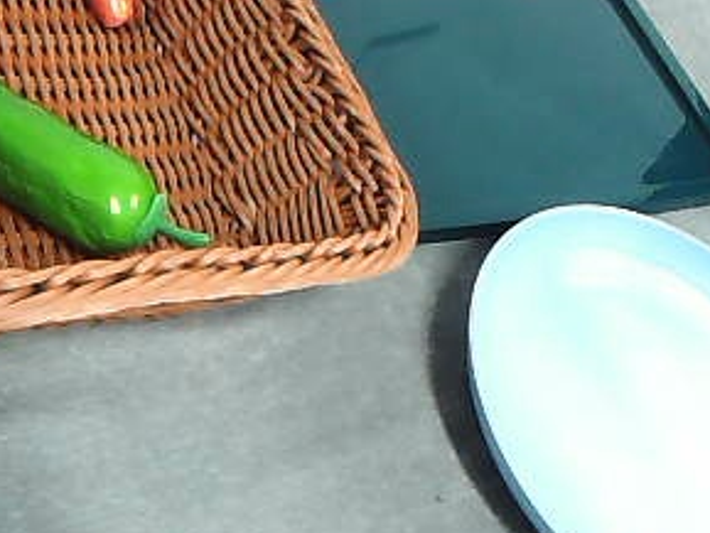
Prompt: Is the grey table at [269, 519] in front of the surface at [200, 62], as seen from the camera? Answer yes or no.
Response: Yes.

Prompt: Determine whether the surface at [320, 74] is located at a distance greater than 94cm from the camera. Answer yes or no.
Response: No.

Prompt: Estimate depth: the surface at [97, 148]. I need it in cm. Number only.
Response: 35.0

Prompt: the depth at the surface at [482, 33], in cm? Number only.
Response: 56.6

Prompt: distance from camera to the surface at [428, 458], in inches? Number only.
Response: 15.6

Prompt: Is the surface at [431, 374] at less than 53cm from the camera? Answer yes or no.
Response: Yes.

